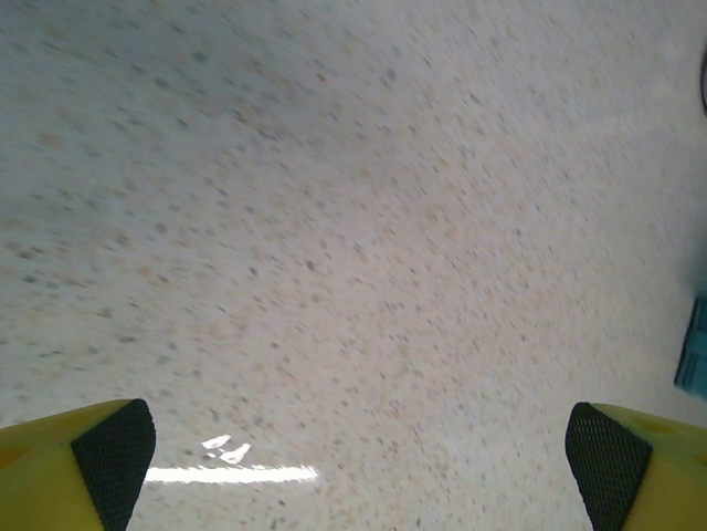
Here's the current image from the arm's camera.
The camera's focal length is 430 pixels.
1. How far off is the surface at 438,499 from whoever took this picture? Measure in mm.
267 mm, roughly.
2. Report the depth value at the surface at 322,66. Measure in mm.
Approximately 195 mm.
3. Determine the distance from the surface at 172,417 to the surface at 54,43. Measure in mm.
roughly 141 mm
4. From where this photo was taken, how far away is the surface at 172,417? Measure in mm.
Looks like 173 mm.
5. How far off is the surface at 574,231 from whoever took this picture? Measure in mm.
323 mm or so.
